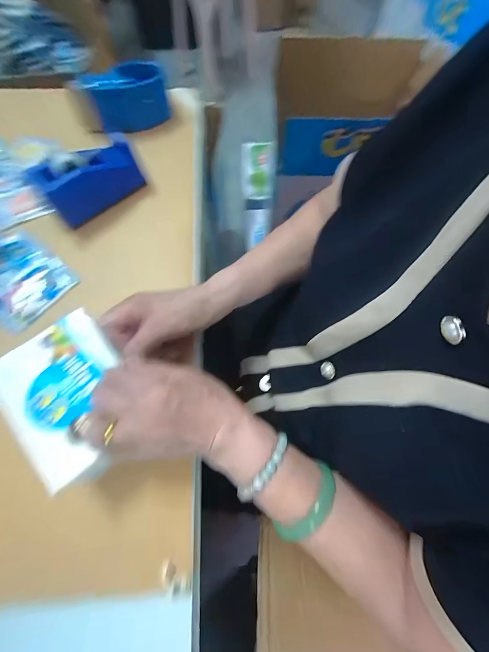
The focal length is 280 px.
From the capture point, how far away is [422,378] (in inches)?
7.16

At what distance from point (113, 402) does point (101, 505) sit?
0.14m

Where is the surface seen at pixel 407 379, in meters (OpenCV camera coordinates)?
(0.114, 0.038, 0.189)

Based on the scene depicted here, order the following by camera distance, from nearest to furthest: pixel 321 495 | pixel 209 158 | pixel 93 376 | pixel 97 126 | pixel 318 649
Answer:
pixel 321 495, pixel 93 376, pixel 318 649, pixel 97 126, pixel 209 158

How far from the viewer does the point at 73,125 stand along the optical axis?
592 millimetres

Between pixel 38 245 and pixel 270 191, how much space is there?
0.77m

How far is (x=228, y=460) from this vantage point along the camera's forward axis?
251mm

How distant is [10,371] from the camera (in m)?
0.27

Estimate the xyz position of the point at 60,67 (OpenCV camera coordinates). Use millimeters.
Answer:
(-624, -879, 988)

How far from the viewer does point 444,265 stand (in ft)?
0.56

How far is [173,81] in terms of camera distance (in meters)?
1.76

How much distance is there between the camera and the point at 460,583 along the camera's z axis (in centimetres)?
17.9

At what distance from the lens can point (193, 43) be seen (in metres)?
1.47

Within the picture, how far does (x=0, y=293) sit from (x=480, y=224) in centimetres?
50.7

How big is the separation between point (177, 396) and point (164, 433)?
0.102 ft

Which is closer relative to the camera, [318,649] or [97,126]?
[318,649]

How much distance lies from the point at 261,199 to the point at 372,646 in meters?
1.09

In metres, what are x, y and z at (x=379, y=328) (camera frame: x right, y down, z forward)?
(0.107, 0.002, 0.214)

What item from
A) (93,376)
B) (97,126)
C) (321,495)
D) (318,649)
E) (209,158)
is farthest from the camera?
(209,158)

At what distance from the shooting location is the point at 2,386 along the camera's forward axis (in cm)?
26.5

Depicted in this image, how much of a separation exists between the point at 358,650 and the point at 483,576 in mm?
299

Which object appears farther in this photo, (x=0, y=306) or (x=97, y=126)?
(x=97, y=126)

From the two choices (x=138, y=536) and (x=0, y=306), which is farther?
(x=0, y=306)
